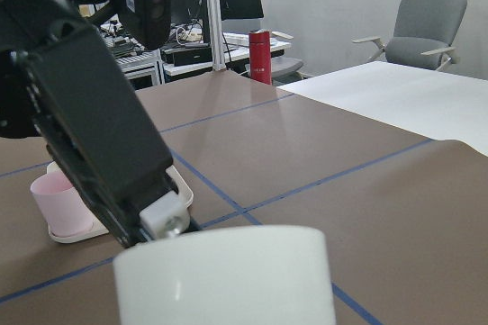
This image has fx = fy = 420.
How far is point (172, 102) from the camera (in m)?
1.152
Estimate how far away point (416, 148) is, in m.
0.723
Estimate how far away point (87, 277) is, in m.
0.522
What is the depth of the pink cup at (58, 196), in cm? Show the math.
Actual size ≈ 9.8 cm
Edge pixels: (47, 174), (77, 233)
Size in pixels = √((77 − 47)² + (233 − 174)²) = 66 px
Distance = focal length × actual size ÷ size in pixels = 420 × 9.8 ÷ 66 = 62.4 cm
